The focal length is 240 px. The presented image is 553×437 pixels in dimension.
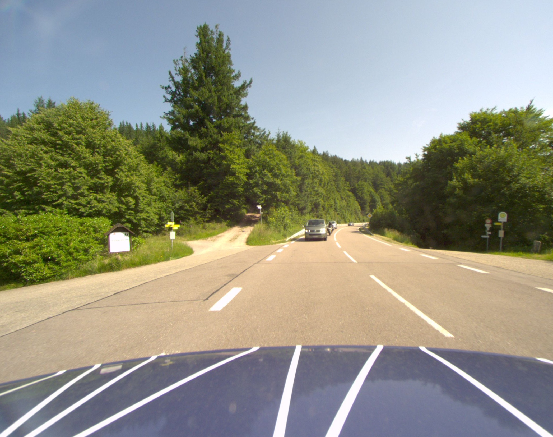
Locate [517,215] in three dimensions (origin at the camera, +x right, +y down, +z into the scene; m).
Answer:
(17.74, -0.24, 15.95)

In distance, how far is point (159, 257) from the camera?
1545 centimetres

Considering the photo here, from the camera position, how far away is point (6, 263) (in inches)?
507

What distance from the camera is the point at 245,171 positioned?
97.3ft

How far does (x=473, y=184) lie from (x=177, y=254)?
904 inches

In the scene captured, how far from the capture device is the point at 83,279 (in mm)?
13321

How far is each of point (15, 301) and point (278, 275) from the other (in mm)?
9367

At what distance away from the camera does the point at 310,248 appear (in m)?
15.6

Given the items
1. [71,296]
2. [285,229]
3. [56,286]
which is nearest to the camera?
[71,296]

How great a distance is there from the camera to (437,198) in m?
28.2

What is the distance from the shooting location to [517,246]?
16644mm

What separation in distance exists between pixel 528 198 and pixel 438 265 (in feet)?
46.4

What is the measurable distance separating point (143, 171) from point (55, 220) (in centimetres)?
900

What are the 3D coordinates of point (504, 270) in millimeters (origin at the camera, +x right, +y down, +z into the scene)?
(8810, 1979, 8357)

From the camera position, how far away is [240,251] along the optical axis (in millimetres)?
16723

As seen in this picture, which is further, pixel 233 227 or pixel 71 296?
pixel 233 227

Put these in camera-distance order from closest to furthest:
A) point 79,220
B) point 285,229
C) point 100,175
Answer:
point 79,220 → point 100,175 → point 285,229

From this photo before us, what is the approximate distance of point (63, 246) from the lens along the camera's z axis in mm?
13567

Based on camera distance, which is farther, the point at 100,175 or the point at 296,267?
the point at 100,175

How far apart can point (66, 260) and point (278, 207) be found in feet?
81.4

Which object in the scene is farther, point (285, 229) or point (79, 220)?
point (285, 229)

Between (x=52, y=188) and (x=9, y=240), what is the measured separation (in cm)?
421

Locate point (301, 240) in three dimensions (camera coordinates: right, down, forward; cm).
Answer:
(253, 210, 2234)
